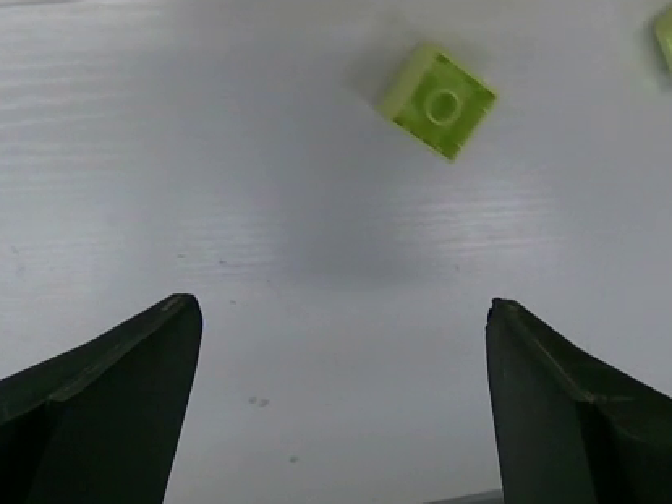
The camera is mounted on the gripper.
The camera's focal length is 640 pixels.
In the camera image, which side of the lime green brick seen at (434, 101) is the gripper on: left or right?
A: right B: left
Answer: B
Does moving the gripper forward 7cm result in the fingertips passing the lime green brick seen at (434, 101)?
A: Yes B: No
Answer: B
